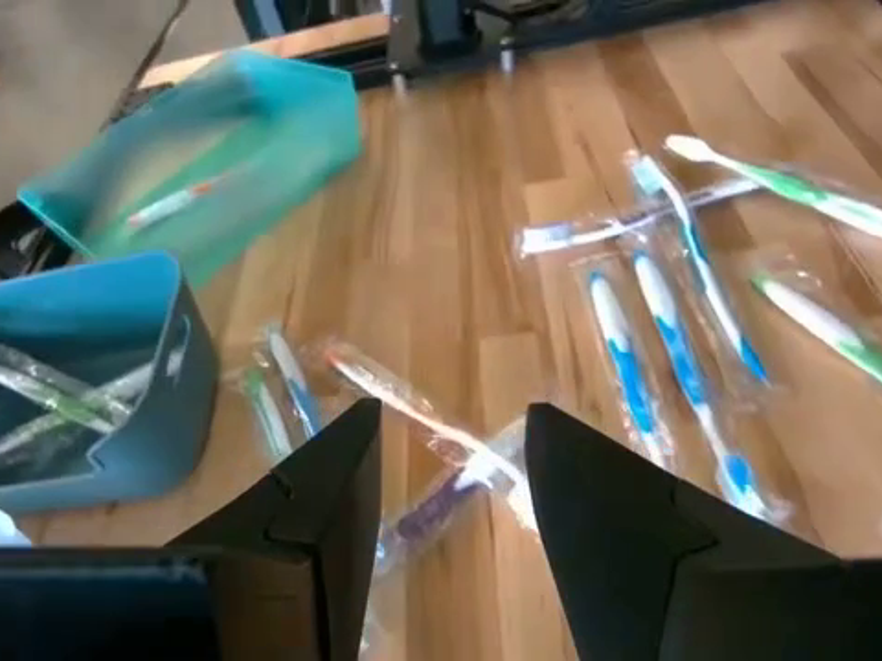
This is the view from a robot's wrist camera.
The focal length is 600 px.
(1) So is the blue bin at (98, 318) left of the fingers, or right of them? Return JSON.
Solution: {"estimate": "left"}
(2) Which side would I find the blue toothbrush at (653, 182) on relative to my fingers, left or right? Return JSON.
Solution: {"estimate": "right"}
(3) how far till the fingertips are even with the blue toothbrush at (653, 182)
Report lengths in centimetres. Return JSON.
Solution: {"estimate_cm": 32.2}
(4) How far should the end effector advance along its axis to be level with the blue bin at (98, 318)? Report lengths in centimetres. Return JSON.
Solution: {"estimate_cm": 29.3}
